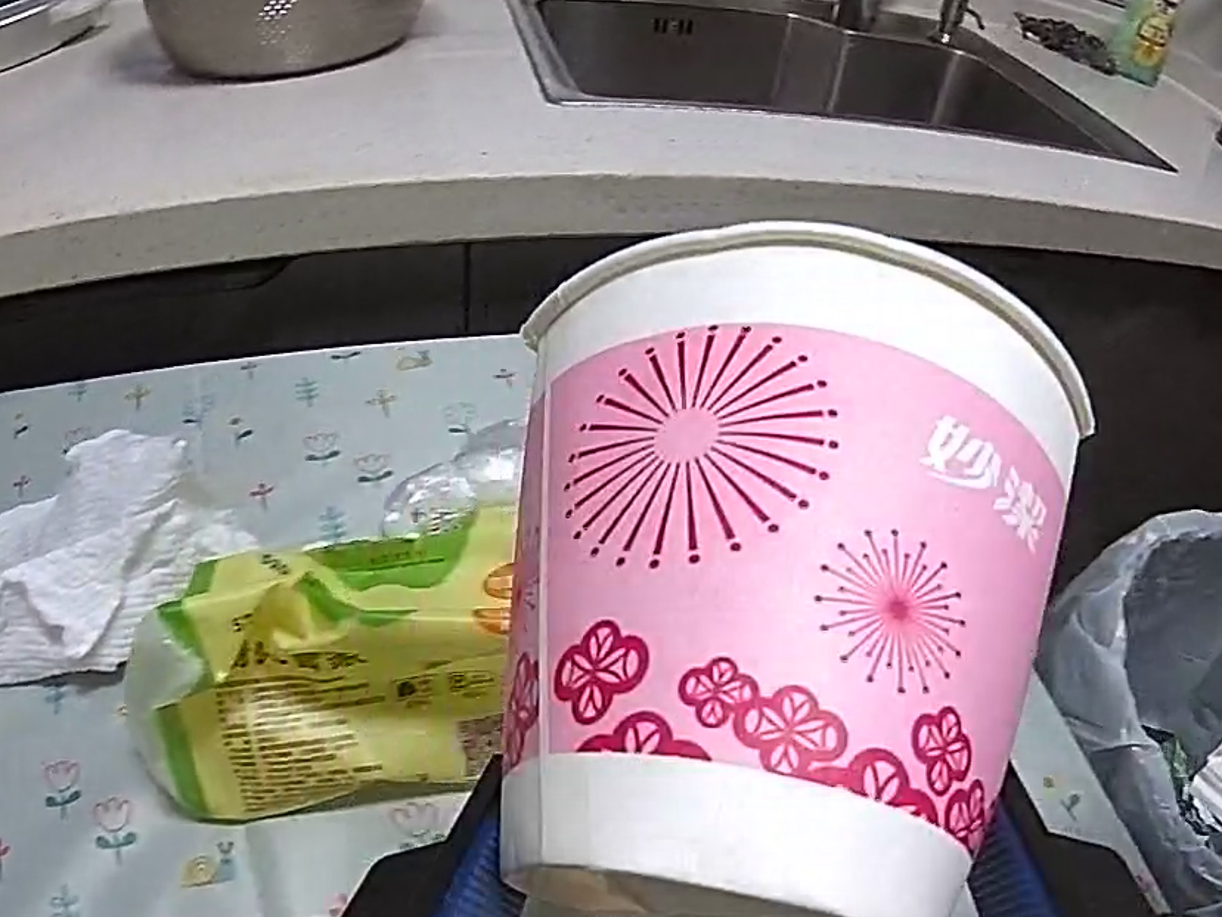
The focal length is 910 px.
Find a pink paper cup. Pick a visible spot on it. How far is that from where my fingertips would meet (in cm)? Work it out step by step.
Where the fingertips would meet: pixel (738, 767), depth ≈ 13.1 cm
Pink paper cup: pixel (797, 454), depth ≈ 9.7 cm
Ahead = object depth - fingertip depth = 9.7 - 13.1 = -3.4 cm
Right of the fingertips ≈ 0.6 cm
Down from the fingertips ≈ -4.3 cm
Straight-line distance = √(ahead² + right² + down²) = √((-3.4)² + 0.6² + (-4.3)²) = 5.5 cm
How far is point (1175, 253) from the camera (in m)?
0.662
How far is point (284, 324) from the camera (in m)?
0.475
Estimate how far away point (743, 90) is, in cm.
94.9
